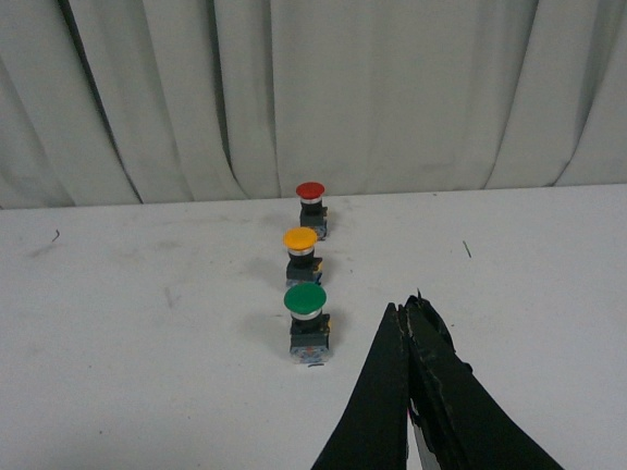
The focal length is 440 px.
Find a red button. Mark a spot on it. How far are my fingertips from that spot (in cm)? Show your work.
Where the fingertips would meet: pixel (383, 311), depth: about 10.0 cm
Red button: pixel (310, 189), depth: about 57.5 cm
Forward = object depth - fingertip depth = 57.5 - 10.0 = 47.5 cm
Right of the fingertips: about -5.9 cm
Down from the fingertips: about -5.5 cm
Straight-line distance = sqrt(forward^2 + right^2 + down^2) = sqrt(47.5^2 + (-5.9)^2 + (-5.5)^2) = 48.2 cm
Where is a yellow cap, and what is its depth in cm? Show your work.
Position in the image: (298, 238)
Opposite edges: (283, 238), (317, 238)
Span in the image = 317 - 283 = 34 px
Real span: about 3.7 cm
Distance = focal length * real span / span in the image = 440 * 3.7 / 34 = 47.9 cm
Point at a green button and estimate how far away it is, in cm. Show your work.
Position in the image: (306, 298)
Opposite edges: (284, 298), (326, 298)
Span in the image = 326 - 284 = 42 px
Real span: about 3.8 cm
Distance = focal length * real span / span in the image = 440 * 3.8 / 42 = 39.8 cm
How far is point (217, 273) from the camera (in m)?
0.55
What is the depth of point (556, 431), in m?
0.35
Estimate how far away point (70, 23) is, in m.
0.55
